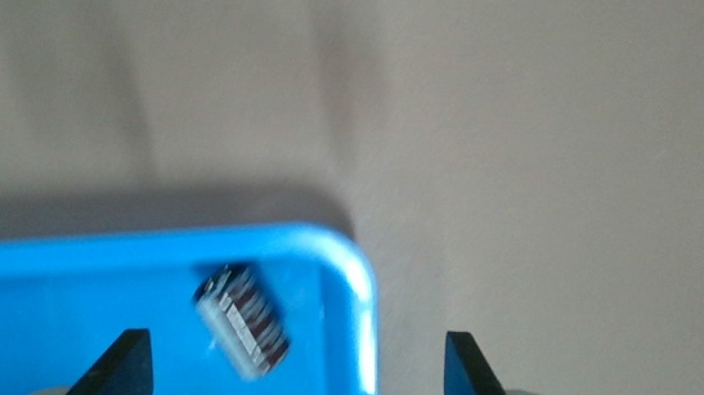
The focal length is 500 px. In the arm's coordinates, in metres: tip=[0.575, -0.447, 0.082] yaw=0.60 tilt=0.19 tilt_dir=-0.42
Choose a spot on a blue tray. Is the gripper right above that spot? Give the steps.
Blue tray: at (13, 317)
Spot straight below the gripper: (290, 255)
Gap right in the image ≈ -0.137 m
Gap up in the image ≈ -0.024 m
Image right, in the arm's axes = (cos(yaw), sin(yaw)) = (cos(0.60), sin(0.60)) = (0.825, 0.565)
Image up, in the arm's axes = (-sin(yaw), cos(yaw)) = (-0.565, 0.825)
Move = gap right · image right + gap up · image up = -0.137 · (0.825, 0.565) + (-0.024) · (-0.565, 0.825) = (-0.099, -0.097) m
New position = tip + move = (0.575, -0.447) + (-0.099, -0.097) = (0.476, -0.544) m
Length of the move = √((-0.099)² + (-0.097)²) = 0.139 m
Lined up (within 0.02 m)? 0.139 ≥ 0.02, so no
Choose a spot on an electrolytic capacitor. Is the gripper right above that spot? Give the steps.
Electrolytic capacitor: at (231, 303)
Spot straight below the gripper: (290, 255)
Gap right in the image ≈ -0.030 m
Gap up in the image ≈ -0.017 m
Image right, in the arm's axes = (cos(yaw), sin(yaw)) = (cos(0.60), sin(0.60)) = (0.825, 0.565)
Image up, in the arm's axes = (-sin(yaw), cos(yaw)) = (-0.565, 0.825)
Move = gap right · image right + gap up · image up = -0.030 · (0.825, 0.565) + (-0.017) · (-0.565, 0.825) = (-0.015, -0.031) m
New position = tip + move = (0.575, -0.447) + (-0.015, -0.031) = (0.560, -0.478) m
Length of the move = √((-0.015)² + (-0.031)²) = 0.034 m
Lined up (within 0.02 m)? 0.034 ≥ 0.02, so no
